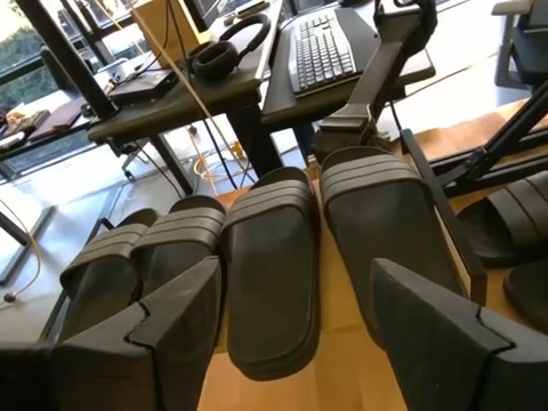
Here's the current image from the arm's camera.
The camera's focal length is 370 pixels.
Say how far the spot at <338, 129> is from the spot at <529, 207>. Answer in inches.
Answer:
It comes to 9.4 in.
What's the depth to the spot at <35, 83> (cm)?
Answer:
Maybe 313.8 cm.
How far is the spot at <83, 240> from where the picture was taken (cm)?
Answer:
The camera is 245.6 cm from the spot at <83, 240>.
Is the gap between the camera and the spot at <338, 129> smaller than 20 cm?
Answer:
no
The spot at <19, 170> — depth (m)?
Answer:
About 3.622 m from the camera.
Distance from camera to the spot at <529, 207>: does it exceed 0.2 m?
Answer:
yes
